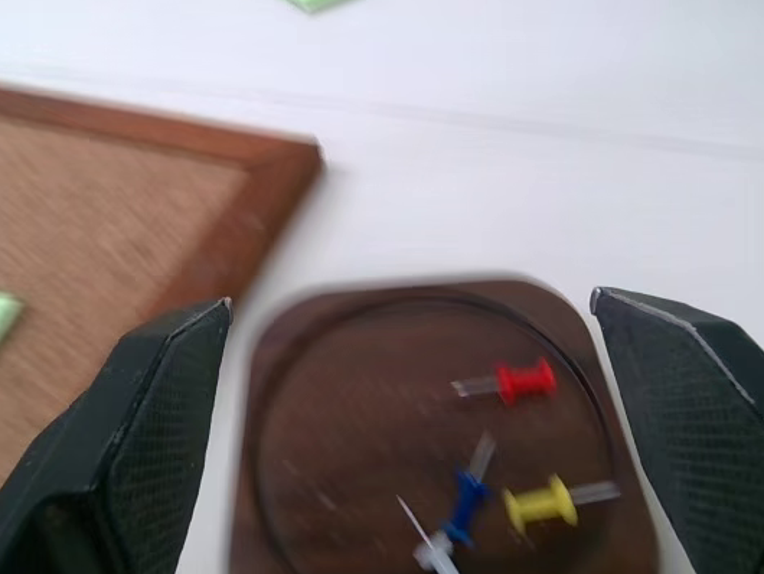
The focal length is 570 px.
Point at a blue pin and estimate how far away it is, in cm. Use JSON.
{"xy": [473, 491], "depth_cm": 12.8}
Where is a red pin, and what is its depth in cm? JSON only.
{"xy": [512, 382], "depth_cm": 14.1}
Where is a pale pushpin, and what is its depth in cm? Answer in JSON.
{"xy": [547, 504], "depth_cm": 12.4}
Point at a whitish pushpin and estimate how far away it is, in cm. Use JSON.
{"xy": [431, 554], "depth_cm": 12.1}
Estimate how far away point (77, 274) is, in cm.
17.8
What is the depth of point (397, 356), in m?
0.152
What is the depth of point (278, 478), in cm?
13.5
